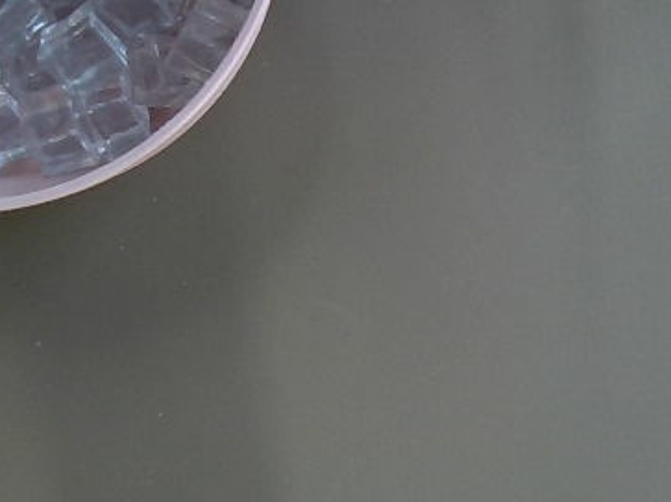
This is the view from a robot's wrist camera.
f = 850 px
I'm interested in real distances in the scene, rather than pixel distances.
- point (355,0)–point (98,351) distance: 18 centimeters
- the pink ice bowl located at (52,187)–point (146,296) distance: 10 centimeters
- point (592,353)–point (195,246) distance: 17 centimeters
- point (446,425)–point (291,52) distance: 17 centimeters
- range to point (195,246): 36 centimeters
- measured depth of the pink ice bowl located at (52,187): 27 centimeters
